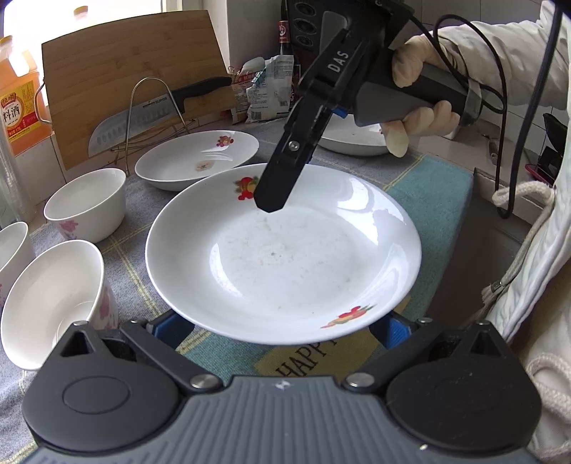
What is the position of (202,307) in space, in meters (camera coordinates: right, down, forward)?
(-0.041, 0.035, 0.130)

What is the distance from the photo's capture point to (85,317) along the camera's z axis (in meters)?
0.172

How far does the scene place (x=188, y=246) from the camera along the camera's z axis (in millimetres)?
173

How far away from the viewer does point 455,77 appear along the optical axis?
0.150 m

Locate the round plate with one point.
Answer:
(282, 250)

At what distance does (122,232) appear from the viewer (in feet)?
0.875

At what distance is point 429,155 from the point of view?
0.431 metres

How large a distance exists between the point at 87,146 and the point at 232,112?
324 mm

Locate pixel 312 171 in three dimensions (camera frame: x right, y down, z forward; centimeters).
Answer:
(2.6, -5.9, 22.7)

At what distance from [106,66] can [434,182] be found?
568mm

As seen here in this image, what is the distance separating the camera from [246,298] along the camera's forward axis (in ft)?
0.494

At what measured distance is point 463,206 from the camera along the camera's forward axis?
11.76 inches

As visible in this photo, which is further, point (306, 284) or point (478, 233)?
point (478, 233)

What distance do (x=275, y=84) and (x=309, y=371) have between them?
22.47 inches

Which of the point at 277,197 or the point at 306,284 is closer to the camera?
the point at 277,197

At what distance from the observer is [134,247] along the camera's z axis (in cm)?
24.6

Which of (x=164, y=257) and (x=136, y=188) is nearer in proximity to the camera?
(x=164, y=257)

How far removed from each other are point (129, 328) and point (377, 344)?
15.4 cm
